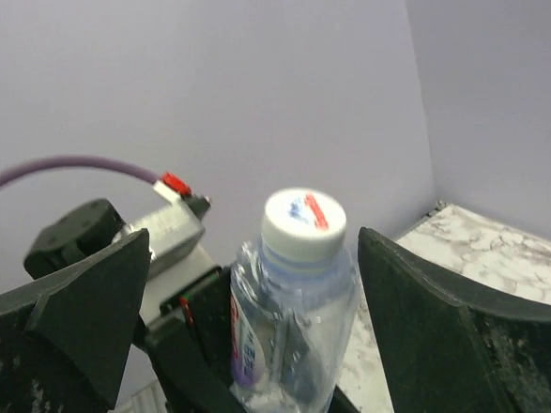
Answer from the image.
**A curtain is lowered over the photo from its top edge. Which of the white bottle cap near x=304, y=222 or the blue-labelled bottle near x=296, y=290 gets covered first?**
The white bottle cap.

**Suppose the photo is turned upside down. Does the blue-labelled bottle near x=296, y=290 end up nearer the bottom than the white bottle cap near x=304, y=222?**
No.

